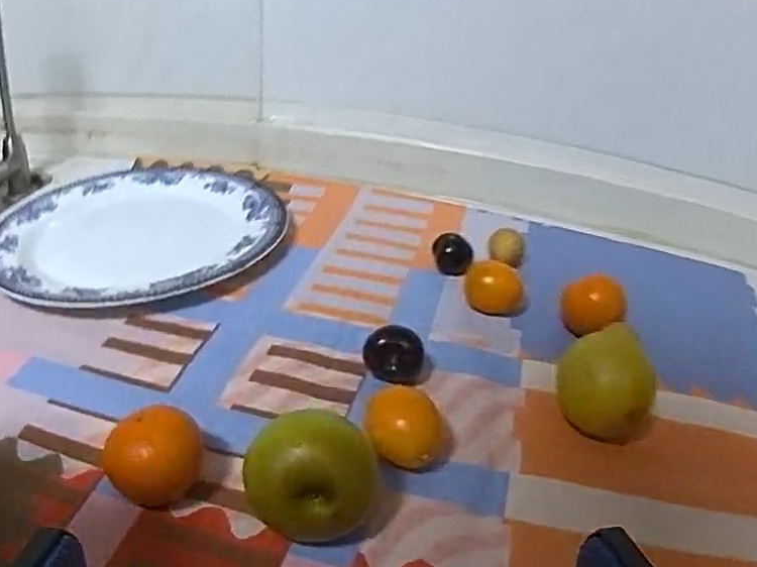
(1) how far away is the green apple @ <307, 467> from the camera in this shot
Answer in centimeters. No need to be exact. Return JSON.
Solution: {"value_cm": 21}
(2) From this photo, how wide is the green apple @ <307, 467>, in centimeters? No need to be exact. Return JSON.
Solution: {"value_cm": 5}
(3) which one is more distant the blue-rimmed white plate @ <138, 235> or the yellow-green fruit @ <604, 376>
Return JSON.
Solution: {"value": "blue-rimmed white plate"}
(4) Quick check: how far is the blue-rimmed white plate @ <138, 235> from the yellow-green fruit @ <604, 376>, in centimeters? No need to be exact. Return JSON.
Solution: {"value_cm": 32}
